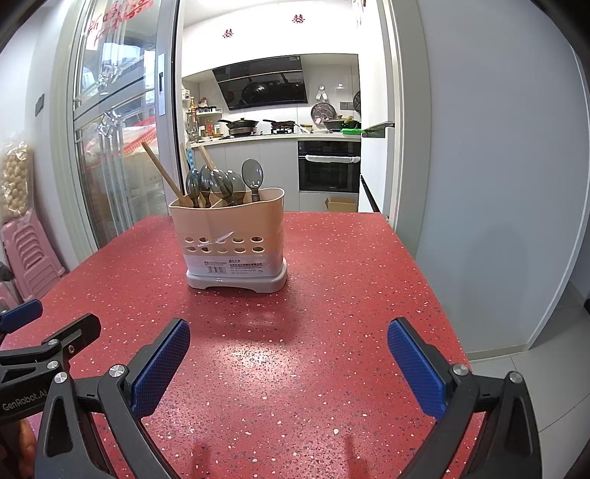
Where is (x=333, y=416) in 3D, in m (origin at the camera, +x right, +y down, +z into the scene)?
(0.035, 0.151, 0.158)

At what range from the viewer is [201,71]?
178.6cm

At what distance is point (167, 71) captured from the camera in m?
0.504

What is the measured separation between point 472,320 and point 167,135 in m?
1.158

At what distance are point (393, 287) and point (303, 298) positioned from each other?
137mm

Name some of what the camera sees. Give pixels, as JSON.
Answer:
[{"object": "tiled floor", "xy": [542, 373]}]

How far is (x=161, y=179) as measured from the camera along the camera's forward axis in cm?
86.8

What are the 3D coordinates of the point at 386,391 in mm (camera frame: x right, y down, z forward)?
(88, 141, 176)

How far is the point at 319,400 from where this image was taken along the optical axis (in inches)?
6.86

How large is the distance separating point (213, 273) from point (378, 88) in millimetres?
751

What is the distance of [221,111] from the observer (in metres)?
2.313

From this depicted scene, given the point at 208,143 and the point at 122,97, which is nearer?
the point at 122,97

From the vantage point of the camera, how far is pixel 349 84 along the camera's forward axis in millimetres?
1995

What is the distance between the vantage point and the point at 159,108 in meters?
0.558

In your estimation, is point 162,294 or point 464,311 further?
point 464,311

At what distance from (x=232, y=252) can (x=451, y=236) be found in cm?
52.2

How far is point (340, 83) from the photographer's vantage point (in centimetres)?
200.8

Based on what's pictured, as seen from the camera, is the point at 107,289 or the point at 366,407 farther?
the point at 107,289
